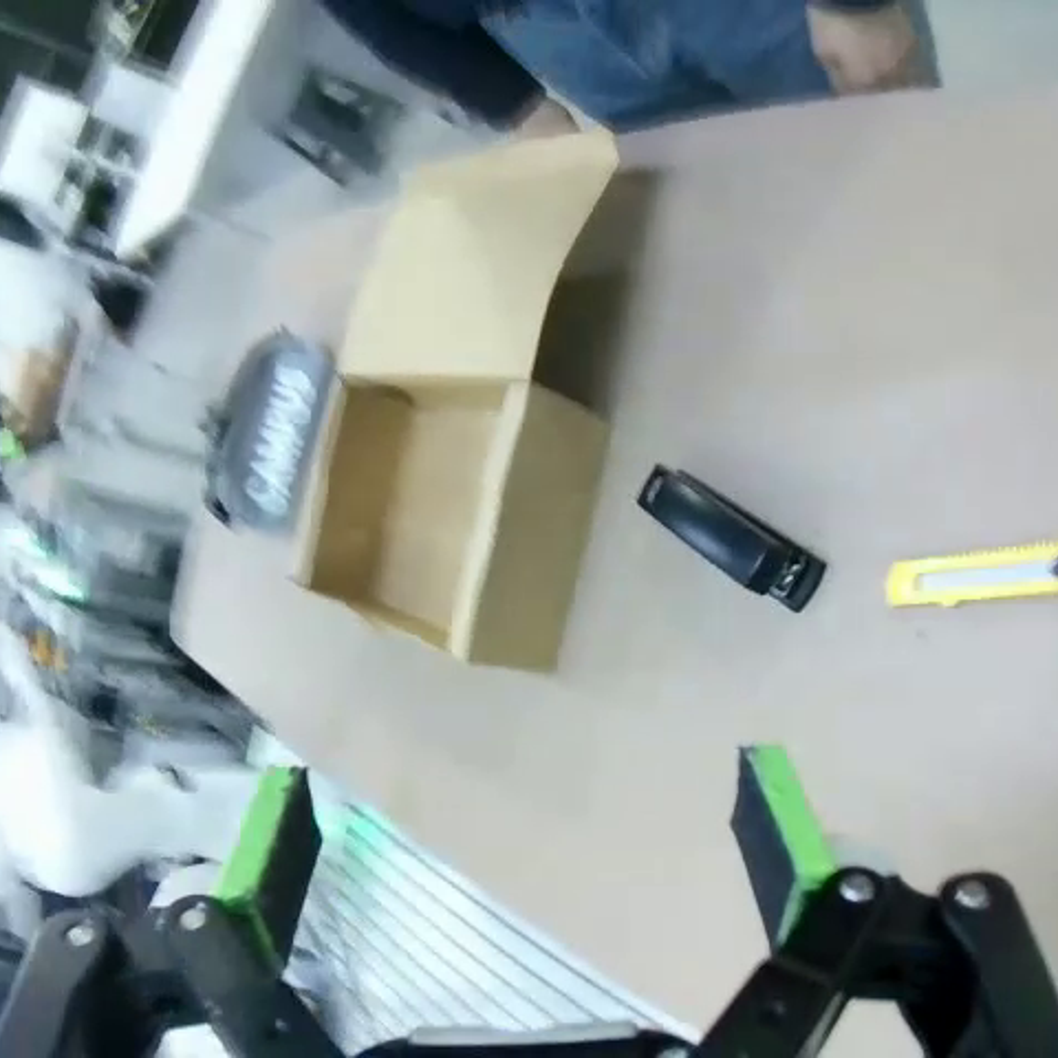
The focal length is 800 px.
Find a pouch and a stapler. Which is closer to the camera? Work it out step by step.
Pouch: at (272, 430), depth ~ 85.5 cm
Stapler: at (728, 538), depth ~ 40.9 cm
Comparison: 40.9 < 85.5
Answer: stapler
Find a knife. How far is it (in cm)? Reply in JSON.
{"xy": [1017, 576], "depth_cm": 32.7}
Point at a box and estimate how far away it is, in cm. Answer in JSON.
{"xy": [444, 497], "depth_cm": 67.2}
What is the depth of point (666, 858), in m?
0.457
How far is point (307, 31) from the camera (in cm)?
340.8
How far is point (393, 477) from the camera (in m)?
0.726
